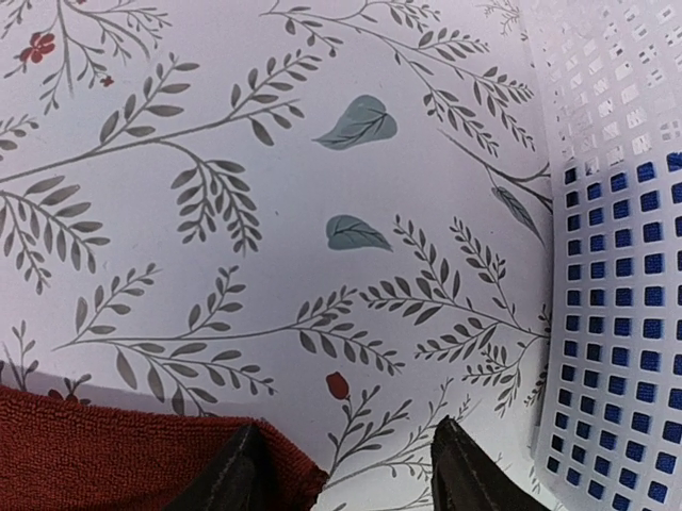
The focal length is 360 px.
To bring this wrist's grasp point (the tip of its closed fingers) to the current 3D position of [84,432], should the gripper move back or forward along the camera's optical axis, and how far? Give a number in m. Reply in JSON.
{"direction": "back", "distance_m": 0.020}

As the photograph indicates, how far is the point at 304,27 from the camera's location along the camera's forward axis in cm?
11.4

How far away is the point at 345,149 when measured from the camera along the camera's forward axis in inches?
4.57

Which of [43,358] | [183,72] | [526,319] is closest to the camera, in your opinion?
[43,358]

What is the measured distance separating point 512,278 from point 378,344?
0.227ft

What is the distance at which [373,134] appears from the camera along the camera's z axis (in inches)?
4.76

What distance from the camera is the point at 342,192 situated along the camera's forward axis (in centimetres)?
11.4

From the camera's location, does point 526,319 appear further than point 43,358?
Yes

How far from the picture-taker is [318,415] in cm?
10.5

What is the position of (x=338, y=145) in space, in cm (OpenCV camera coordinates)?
(-0.1, -3.5, 11.5)

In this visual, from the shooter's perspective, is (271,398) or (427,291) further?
(427,291)

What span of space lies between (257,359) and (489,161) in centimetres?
12.0

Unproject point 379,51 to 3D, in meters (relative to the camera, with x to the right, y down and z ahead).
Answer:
(0.014, -0.078, 0.126)

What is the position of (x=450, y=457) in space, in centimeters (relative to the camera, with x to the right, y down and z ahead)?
(2.6, 5.0, 7.7)

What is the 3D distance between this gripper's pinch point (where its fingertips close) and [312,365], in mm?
24

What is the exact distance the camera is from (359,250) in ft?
0.377

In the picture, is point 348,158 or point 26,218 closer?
point 26,218

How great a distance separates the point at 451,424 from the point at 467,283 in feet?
0.199

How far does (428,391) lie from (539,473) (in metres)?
0.076

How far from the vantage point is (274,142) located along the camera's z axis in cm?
10.7

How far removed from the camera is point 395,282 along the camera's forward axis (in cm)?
11.9

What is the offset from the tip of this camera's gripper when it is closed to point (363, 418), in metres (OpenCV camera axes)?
(0.006, 0.002, 0.017)

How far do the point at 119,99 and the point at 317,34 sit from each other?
72 mm

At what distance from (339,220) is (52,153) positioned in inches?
3.60

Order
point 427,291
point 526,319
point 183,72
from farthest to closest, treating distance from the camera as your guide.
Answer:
1. point 526,319
2. point 427,291
3. point 183,72

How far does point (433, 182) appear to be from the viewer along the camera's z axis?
0.425ft

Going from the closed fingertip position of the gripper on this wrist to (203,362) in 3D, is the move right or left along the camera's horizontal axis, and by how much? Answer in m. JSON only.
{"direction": "left", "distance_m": 0.040}
